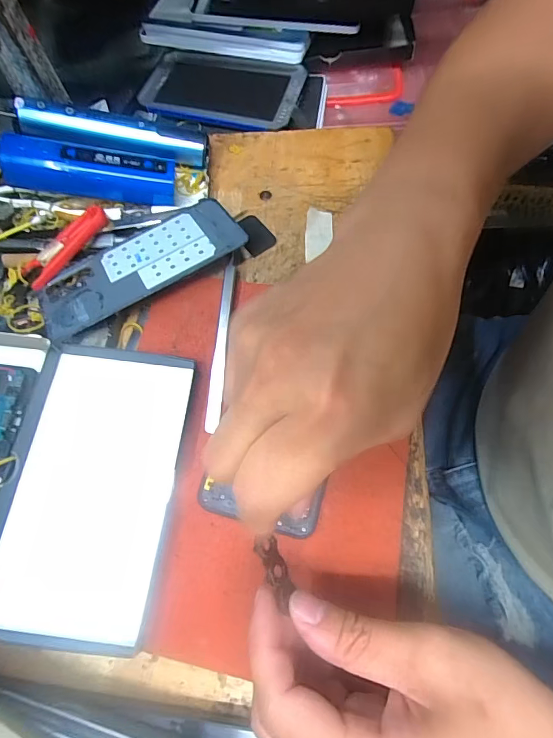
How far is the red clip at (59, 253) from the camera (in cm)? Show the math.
Opposite edges: (30, 283), (105, 212)
True size: about 8.1 cm
Size in pixels = sqrt((105 - 30)^2 + (283 - 212)^2) = 103 px
Focal length: about 410 px
Distance = focal length * true size / size in pixels = 410 * 8.1 / 103 = 32.2 cm
